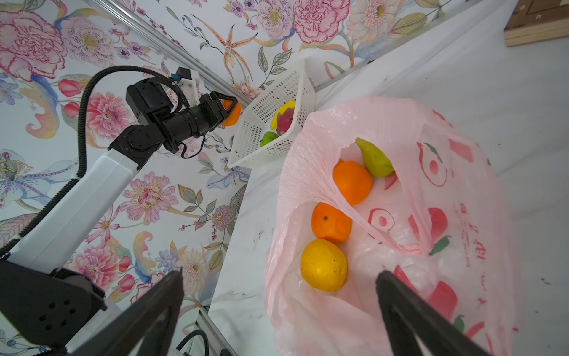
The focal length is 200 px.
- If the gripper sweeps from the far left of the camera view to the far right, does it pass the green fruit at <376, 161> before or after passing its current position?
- After.
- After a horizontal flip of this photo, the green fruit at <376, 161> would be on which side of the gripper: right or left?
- Left.
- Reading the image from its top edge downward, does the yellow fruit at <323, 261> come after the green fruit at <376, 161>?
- Yes.
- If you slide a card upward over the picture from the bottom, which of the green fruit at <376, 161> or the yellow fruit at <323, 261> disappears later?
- The green fruit.
